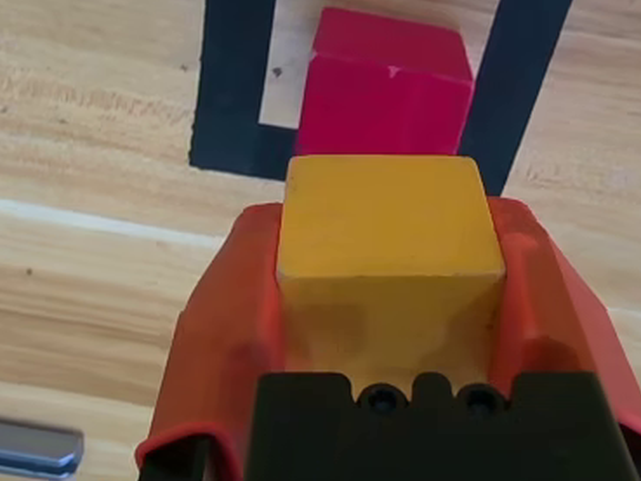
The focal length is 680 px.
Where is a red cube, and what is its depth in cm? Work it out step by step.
Location: (384, 85)
Edge pixels: (307, 80), (470, 107)
Size in pixels = sqrt((470 - 307)^2 + (107 - 80)^2) = 165 px
Physical size ≈ 4.0 cm
Distance from the camera = focal length * physical size / size in pixels = 680 * 4.0 / 165 = 16.5 cm
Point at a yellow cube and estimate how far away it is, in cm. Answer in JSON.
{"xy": [389, 221], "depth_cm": 12.5}
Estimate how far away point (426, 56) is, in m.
0.170
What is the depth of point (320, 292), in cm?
11.8
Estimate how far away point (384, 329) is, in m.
0.123
